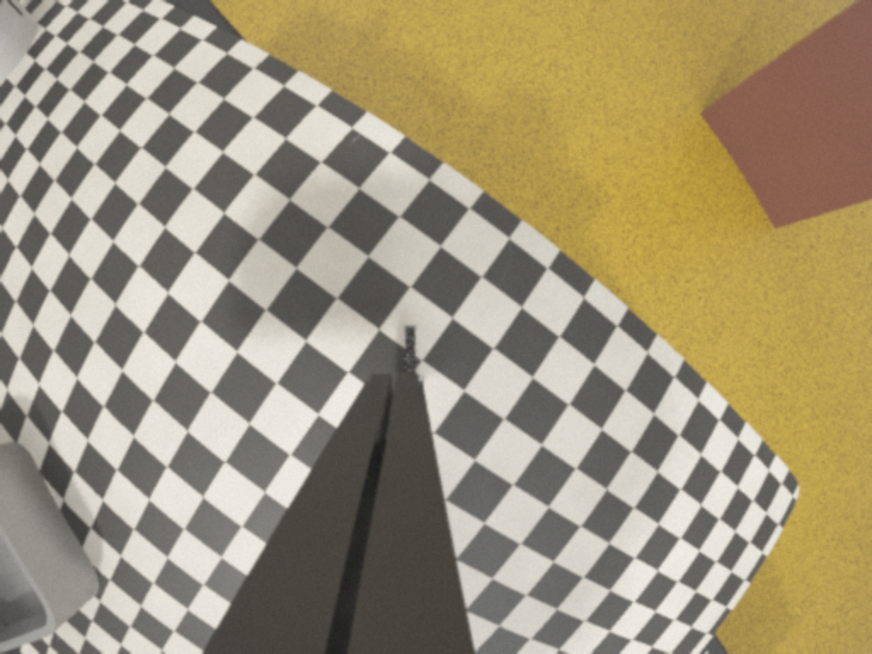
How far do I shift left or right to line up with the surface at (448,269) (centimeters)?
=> 1.4 centimeters to the right
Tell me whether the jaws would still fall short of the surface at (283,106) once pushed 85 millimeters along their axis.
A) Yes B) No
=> B)
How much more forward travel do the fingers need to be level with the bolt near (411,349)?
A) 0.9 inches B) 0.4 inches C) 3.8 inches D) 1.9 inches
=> A)
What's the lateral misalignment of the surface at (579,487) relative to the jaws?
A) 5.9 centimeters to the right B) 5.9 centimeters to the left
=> A)
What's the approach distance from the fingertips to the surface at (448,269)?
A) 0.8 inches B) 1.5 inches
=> B)
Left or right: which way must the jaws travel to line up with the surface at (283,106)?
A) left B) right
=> A)
